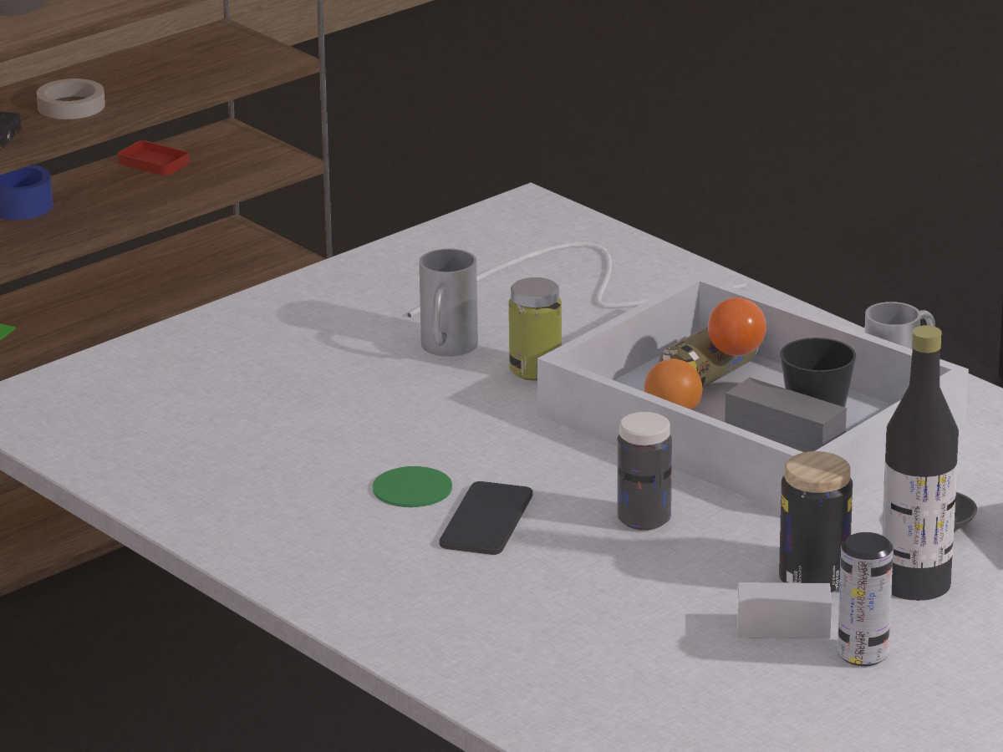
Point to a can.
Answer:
(865,598)

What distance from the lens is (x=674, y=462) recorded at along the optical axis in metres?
4.08

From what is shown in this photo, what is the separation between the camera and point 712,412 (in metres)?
4.21

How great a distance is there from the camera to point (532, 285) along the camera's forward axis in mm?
4269

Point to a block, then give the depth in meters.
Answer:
(784, 415), 4.091 meters

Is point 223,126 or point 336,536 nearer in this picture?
point 336,536

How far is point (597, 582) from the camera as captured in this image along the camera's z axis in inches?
152.02

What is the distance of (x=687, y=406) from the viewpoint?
4165mm

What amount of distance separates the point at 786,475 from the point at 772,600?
0.14 m

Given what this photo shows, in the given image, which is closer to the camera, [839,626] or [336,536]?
[839,626]

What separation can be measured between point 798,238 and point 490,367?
226.0 cm

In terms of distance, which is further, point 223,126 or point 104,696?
point 223,126

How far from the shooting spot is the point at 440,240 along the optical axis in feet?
15.28

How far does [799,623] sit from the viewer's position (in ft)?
12.28

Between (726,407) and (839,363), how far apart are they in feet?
0.49

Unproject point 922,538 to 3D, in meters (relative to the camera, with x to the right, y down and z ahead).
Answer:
(0.445, 0.172, 3.785)

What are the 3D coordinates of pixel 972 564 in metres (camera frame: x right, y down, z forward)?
(0.512, 0.205, 3.886)

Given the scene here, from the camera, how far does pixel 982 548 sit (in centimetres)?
391.7

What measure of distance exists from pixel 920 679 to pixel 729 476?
445 millimetres
